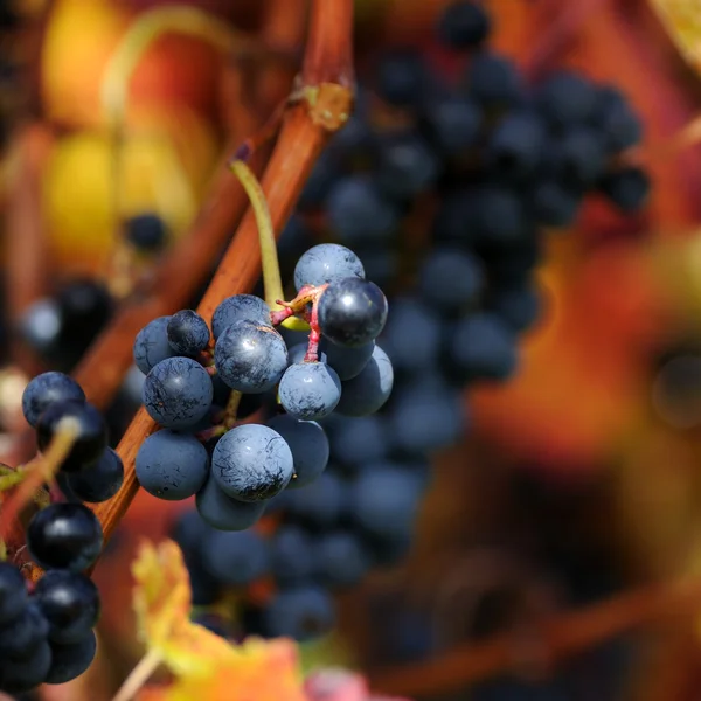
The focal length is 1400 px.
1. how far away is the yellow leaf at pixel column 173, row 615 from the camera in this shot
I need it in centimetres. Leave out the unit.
26.0
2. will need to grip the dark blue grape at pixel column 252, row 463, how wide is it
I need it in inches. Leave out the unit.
0.5
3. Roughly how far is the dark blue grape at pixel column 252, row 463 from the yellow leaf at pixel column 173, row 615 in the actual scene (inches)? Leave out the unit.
2.0
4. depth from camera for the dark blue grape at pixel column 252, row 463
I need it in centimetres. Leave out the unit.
22.4
